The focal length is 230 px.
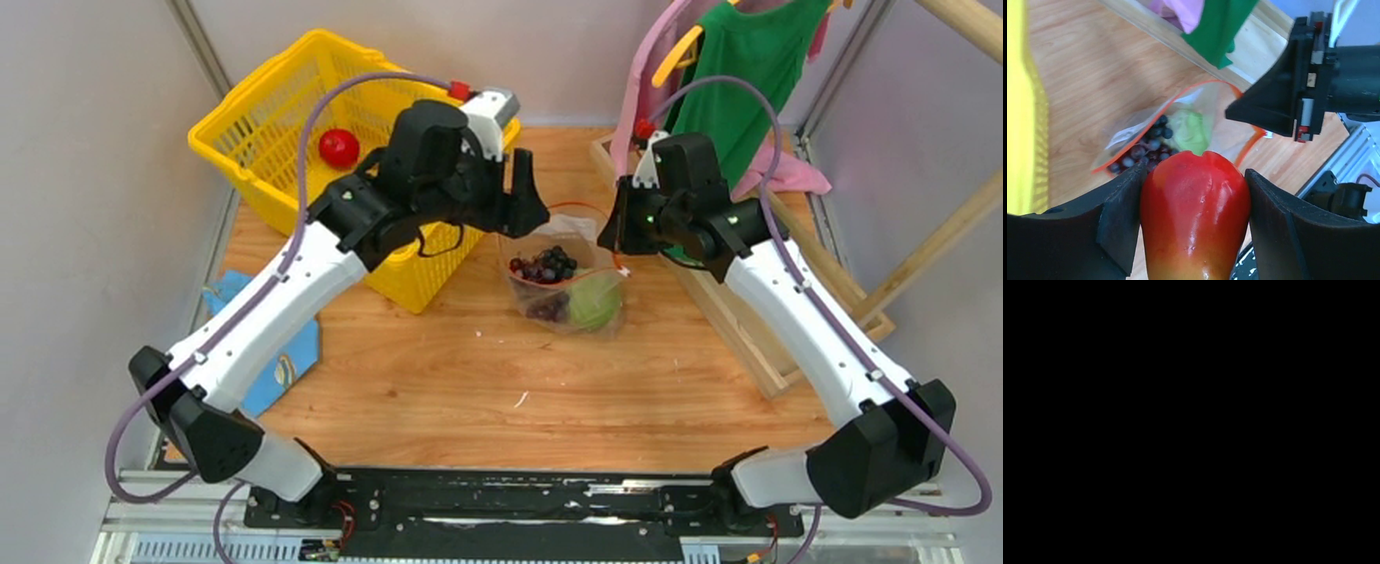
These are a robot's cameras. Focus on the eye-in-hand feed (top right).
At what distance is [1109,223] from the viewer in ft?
0.27

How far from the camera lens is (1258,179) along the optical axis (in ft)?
0.39

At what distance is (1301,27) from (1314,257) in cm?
17.6

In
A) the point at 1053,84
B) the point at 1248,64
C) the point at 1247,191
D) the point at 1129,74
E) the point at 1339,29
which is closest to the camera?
the point at 1247,191

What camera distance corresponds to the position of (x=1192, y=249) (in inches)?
3.74

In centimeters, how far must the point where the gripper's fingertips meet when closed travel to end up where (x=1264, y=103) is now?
11.9

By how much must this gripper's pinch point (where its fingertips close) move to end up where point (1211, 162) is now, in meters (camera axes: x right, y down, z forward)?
(0.008, -0.008, -0.033)

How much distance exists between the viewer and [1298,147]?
22.77 inches

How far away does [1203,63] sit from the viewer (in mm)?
503

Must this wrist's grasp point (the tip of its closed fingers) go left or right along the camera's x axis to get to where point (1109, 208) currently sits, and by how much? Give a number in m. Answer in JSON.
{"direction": "left", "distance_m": 0.031}

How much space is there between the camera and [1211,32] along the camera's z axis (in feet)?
1.16

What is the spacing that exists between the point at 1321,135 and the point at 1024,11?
65.0cm

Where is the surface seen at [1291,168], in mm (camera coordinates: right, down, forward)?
(232, 66, 559)

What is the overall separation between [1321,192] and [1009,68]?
0.61 meters

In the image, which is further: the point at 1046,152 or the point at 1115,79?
the point at 1115,79

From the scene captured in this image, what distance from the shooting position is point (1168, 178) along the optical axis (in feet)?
0.36

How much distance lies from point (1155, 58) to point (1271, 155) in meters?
0.35

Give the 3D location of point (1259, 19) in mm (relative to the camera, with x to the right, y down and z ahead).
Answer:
(166, -326, 597)

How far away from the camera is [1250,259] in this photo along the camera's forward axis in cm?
48.3

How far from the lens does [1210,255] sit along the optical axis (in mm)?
97

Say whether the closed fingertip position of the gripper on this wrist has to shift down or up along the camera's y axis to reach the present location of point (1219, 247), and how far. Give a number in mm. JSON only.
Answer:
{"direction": "down", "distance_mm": 28}

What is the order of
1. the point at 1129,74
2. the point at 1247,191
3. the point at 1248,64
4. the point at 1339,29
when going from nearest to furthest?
the point at 1247,191 → the point at 1339,29 → the point at 1129,74 → the point at 1248,64

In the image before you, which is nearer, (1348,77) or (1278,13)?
(1348,77)

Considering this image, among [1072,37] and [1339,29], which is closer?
[1339,29]

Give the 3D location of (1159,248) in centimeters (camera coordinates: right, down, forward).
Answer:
(-1.7, 4.7, 10.0)

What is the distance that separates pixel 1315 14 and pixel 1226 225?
0.624 ft

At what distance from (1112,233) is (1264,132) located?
0.744 ft
